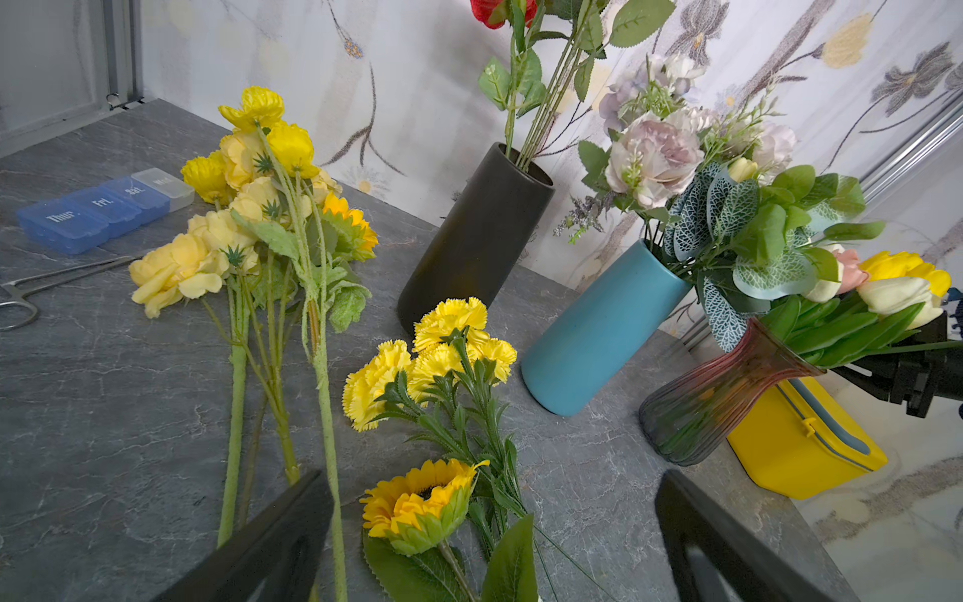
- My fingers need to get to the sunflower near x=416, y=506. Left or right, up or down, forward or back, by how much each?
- Left by 4.6 cm, down by 11.7 cm and forward by 7.1 cm
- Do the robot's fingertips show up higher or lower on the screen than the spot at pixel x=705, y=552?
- Higher
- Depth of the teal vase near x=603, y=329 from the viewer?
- Approximately 35.6 cm
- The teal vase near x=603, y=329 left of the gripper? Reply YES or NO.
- NO
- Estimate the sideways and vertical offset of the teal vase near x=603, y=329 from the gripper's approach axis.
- Right by 12.1 cm and down by 10.1 cm
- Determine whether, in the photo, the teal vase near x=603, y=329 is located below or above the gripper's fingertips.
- Above
